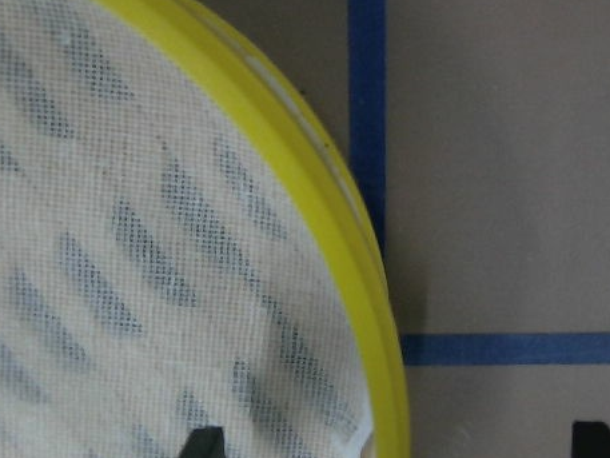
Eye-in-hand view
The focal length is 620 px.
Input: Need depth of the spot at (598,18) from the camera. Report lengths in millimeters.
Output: About 157 mm from the camera.
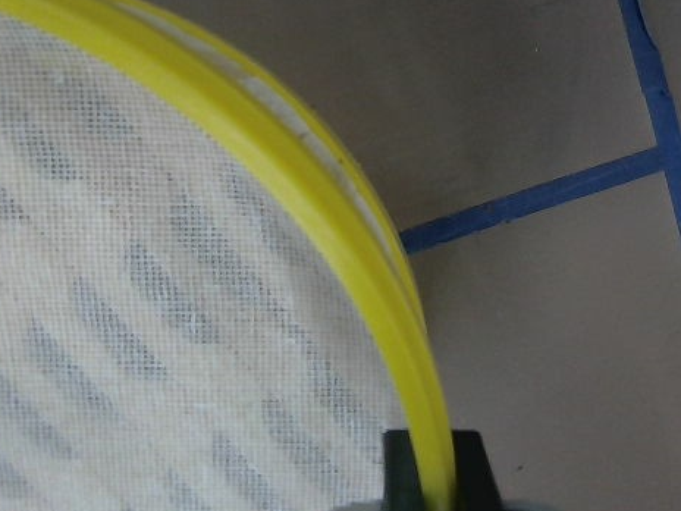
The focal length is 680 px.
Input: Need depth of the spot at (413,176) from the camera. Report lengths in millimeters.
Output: About 262 mm from the camera.
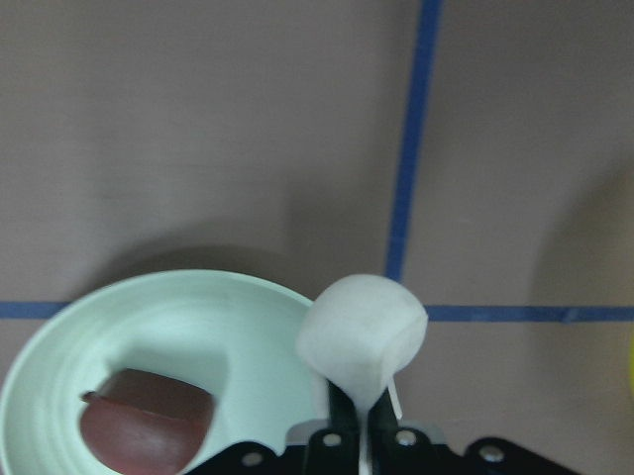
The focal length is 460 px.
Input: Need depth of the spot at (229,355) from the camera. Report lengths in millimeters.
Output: About 250 mm from the camera.
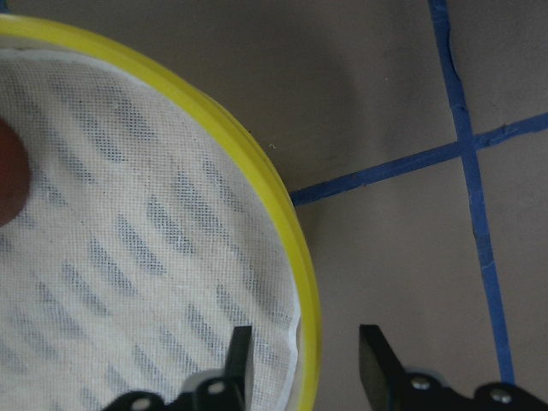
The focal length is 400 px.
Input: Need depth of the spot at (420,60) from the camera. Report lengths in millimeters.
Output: About 239 mm from the camera.
